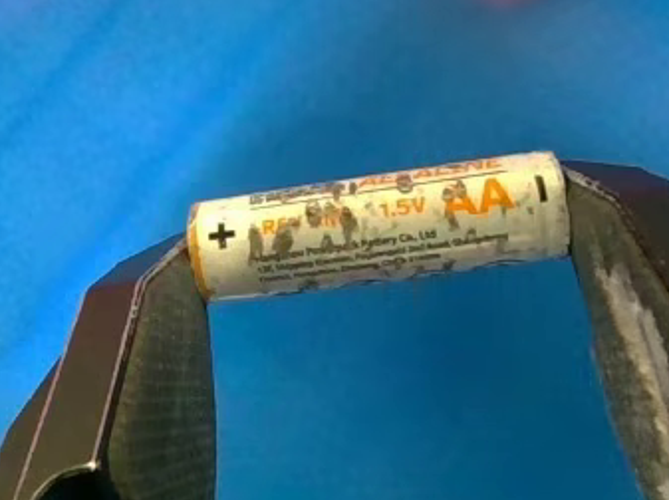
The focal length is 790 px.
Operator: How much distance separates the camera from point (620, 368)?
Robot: 8.2 cm
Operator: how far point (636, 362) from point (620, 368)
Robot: 0.4 cm
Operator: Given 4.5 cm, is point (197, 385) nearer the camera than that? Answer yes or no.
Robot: No
